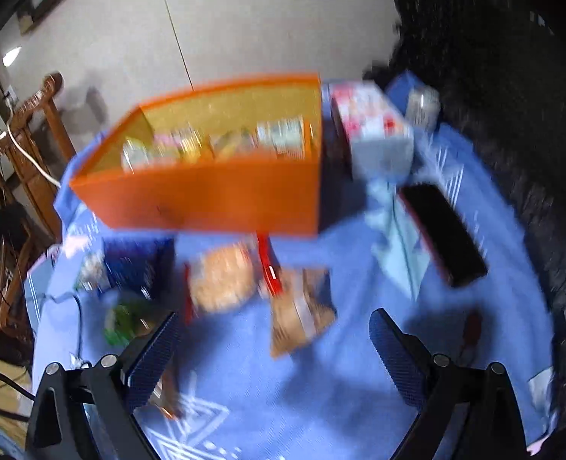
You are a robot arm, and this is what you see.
Query: what is distance of the can at (423, 105) to the camera
Result: About 32.0 centimeters
Query: Guess how far the brown packet at (302, 314) is from the lens.
Result: About 18.4 centimeters
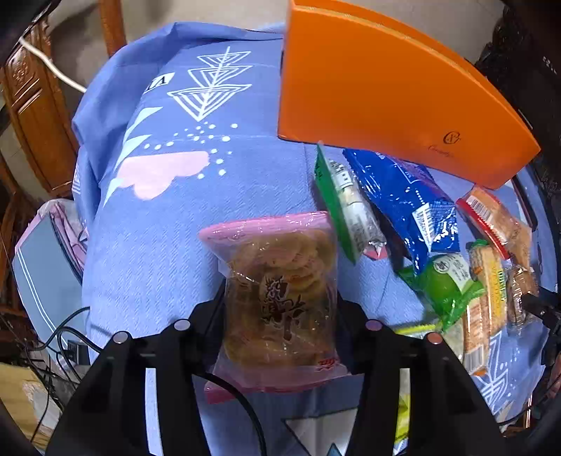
Query: what is distance of the spot at pixel (210, 323) to the camera
Result: About 7.7 centimeters
Query: Guess how far the spot at pixel (340, 280) is from the lens.
Result: About 13.6 centimeters
